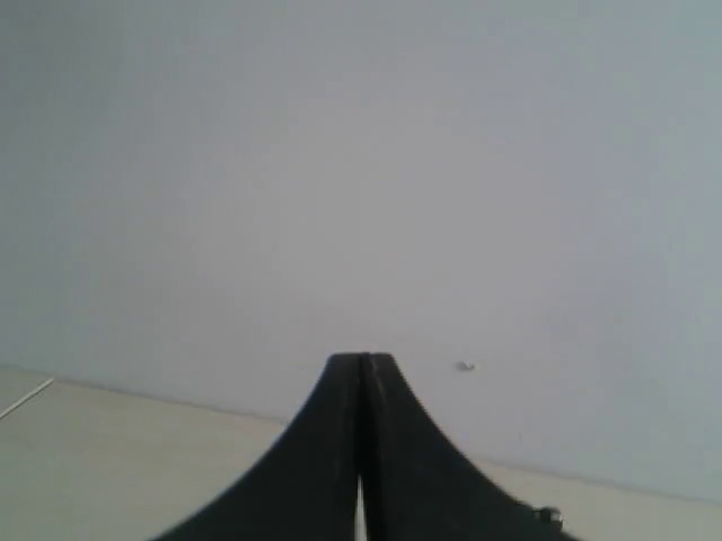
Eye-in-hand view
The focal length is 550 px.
What distance separates the point at 542,459 from the camera?
Answer:
72.4 cm
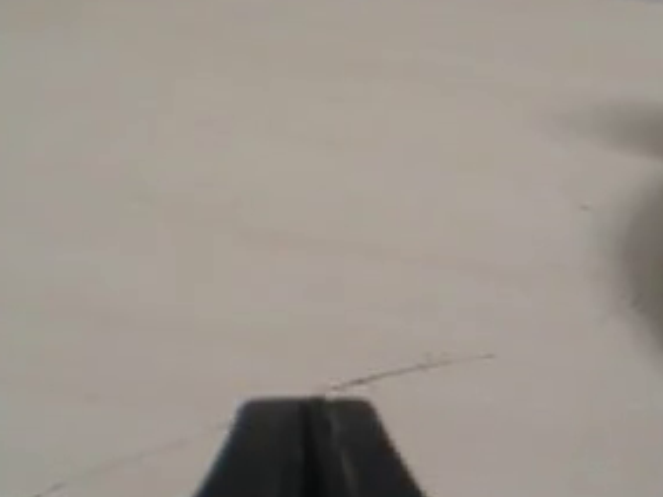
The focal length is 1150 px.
What distance separates the point at 301,73 from the camera?
Answer:
54.4 cm
